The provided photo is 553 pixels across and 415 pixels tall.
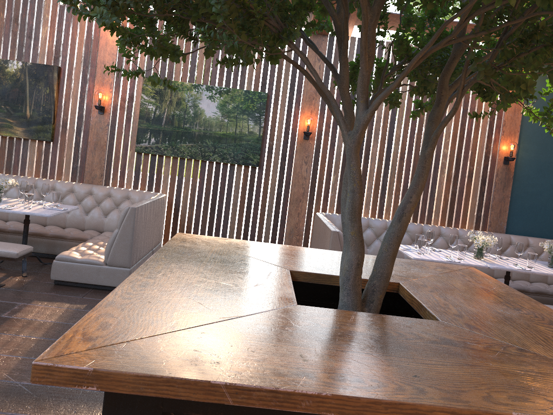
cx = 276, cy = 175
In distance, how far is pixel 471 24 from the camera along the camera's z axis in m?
6.15

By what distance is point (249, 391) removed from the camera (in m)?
1.06

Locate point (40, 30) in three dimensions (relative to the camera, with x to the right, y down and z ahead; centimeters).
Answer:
(-311, -191, 629)

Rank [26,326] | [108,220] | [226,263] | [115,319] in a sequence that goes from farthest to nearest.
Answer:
[108,220] → [26,326] → [226,263] → [115,319]

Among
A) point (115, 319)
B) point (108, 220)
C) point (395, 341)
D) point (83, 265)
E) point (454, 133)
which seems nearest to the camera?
point (115, 319)

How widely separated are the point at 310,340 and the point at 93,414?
1834 millimetres

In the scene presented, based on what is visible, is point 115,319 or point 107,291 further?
point 107,291

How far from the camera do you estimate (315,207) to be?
6472 mm

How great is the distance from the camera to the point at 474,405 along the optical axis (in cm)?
109

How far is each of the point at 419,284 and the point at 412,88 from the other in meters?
1.06

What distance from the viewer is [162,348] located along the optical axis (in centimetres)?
119

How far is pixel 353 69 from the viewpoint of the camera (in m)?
2.68

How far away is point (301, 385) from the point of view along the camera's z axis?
1085 millimetres

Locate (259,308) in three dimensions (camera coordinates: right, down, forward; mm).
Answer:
(-57, 445, 1598)

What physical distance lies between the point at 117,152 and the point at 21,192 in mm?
1446

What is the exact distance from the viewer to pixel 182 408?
118 centimetres

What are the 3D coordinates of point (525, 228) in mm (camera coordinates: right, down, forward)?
(3436, 740, 6603)

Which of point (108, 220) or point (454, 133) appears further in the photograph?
point (454, 133)

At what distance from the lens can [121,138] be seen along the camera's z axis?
637 cm

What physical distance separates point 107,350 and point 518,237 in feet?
21.0

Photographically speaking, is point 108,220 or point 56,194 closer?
point 56,194

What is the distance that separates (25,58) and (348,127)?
19.3 feet

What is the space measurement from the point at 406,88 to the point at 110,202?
4.17 metres
